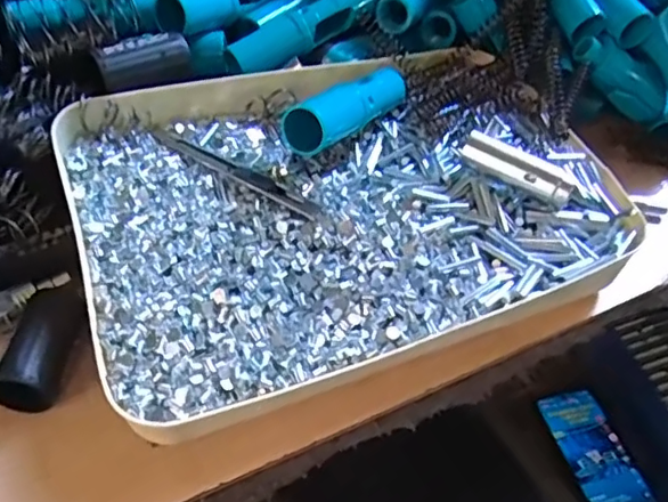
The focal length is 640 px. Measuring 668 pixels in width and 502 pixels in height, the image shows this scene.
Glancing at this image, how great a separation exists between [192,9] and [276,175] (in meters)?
0.163

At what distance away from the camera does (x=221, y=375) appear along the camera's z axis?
30.6 centimetres

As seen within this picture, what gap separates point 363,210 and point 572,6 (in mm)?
249

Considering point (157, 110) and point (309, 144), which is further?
point (157, 110)

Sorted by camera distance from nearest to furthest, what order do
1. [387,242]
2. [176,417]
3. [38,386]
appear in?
[176,417], [38,386], [387,242]

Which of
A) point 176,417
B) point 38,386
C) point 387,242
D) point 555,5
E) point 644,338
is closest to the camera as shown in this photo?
point 176,417

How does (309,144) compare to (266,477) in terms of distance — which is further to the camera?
(309,144)

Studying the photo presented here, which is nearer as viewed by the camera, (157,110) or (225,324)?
(225,324)

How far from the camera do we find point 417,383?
0.364 metres

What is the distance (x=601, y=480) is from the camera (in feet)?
2.142

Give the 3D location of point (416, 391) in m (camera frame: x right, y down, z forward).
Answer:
(0.047, 0.080, 0.363)

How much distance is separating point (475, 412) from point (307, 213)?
1.076ft

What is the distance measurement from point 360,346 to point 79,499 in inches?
6.13

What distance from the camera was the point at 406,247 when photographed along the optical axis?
369mm

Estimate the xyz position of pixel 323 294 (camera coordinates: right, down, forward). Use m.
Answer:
(-0.006, 0.024, 0.346)

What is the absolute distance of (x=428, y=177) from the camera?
40.8cm

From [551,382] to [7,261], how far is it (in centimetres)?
60.1

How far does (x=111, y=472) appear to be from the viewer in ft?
1.051

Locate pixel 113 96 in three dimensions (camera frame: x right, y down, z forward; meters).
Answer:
(-0.140, -0.098, 0.407)

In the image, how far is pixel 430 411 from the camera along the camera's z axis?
1.224ft

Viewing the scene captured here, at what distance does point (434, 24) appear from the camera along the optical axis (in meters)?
0.505

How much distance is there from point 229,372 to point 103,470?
0.278ft

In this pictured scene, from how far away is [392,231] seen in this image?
1.230 ft
